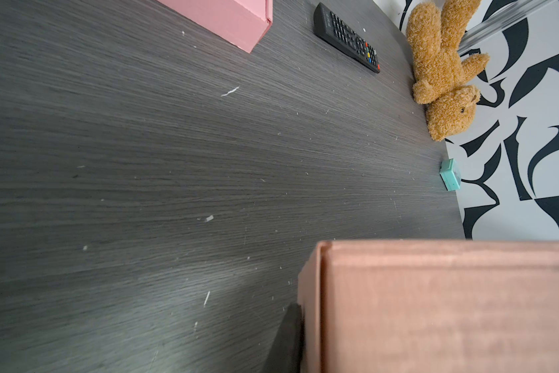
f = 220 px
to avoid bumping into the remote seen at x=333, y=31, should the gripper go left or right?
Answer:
left
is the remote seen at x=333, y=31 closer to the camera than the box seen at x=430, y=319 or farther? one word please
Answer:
farther
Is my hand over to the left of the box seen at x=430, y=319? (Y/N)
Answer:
Y
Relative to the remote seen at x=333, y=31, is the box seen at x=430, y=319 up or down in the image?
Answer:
down
